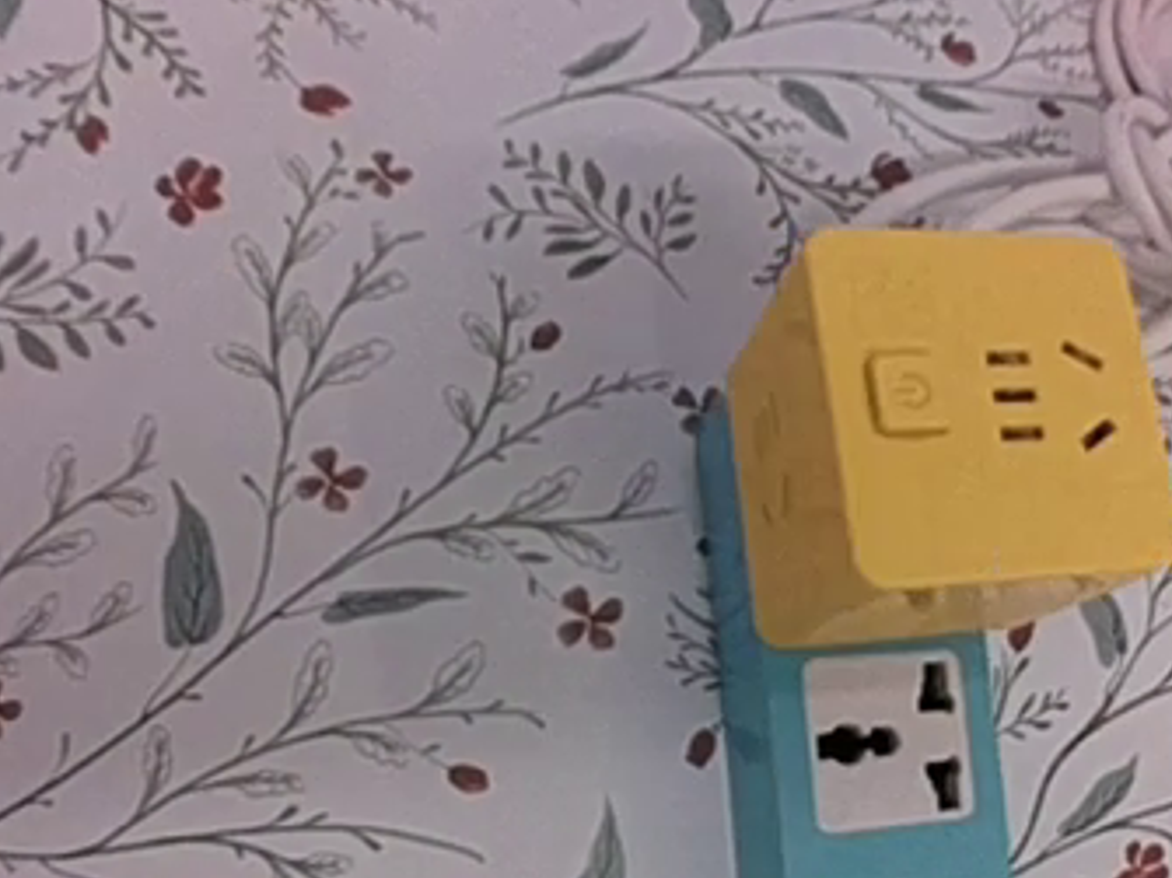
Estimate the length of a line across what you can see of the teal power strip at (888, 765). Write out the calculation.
Actual span: about 5.3 cm
Edges: (734, 780), (995, 755)
Span in pixels = sqrt((995 - 734)^2 + (780 - 755)^2) = 262 px
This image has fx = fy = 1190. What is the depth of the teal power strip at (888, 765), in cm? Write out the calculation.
Depth = focal length * actual span / span in pixels = 1190 * 5.3 / 262 = 24.1 cm
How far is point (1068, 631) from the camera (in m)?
0.276
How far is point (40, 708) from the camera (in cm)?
22.3
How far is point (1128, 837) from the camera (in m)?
0.269
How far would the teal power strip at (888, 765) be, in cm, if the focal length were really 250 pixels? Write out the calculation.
Depth = focal length * actual span / span in pixels = 250 * 5.3 / 262 = 5.1 cm
